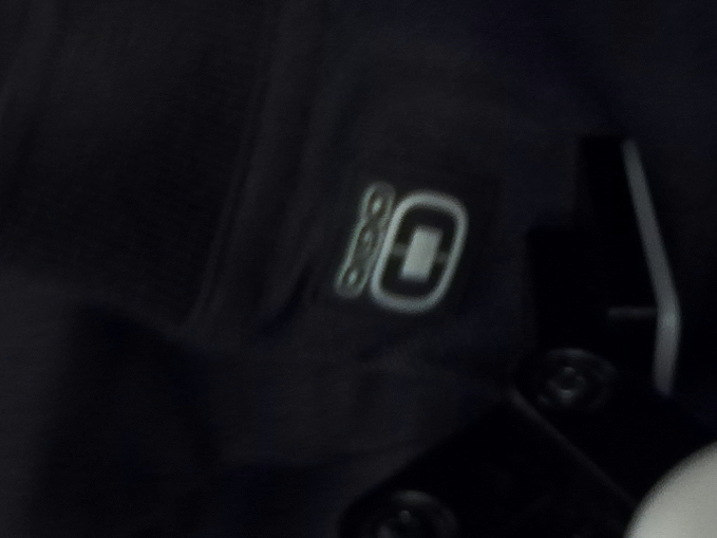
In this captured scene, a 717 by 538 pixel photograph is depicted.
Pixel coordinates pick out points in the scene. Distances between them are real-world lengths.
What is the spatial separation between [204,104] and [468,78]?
0.035 metres

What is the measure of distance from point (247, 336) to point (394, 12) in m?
0.050

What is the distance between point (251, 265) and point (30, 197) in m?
0.030

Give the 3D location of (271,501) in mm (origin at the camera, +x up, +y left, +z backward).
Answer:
(-37, 13, -185)

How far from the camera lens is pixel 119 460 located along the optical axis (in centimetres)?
17.4

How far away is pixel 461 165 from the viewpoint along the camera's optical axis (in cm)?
15.3

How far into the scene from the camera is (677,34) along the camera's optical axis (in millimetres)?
147

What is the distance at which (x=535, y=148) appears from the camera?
0.502 ft

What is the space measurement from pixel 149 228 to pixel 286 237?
0.71 inches

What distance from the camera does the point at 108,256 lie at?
15.3 cm

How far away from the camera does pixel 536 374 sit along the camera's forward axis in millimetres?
106

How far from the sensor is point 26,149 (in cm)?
14.8

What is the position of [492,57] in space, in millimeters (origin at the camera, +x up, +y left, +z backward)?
(29, -18, -149)

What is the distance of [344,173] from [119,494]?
2.43 inches

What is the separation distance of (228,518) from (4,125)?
75 millimetres

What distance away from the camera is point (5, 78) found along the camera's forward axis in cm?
14.6

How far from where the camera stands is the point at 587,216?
4.81 inches

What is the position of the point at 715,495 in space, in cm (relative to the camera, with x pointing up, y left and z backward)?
(-1.5, -2.4, -7.3)
